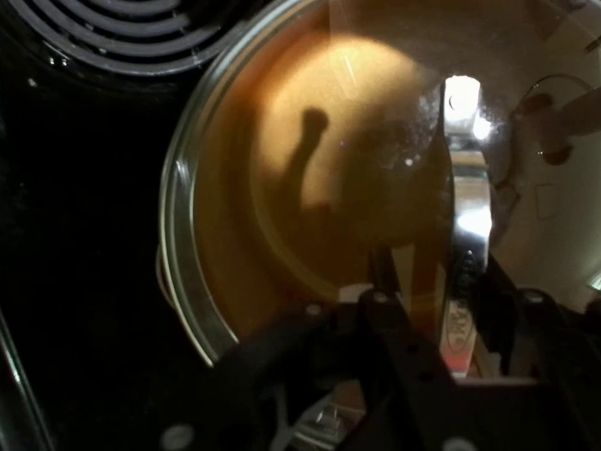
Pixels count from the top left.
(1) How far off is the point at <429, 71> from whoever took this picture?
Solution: Its depth is about 27.2cm.
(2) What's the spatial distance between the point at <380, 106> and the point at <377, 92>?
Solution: Just about 0.9cm.
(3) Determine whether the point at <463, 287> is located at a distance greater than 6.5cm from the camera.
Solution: Yes.
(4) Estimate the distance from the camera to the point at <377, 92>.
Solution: Approximately 28.4cm.
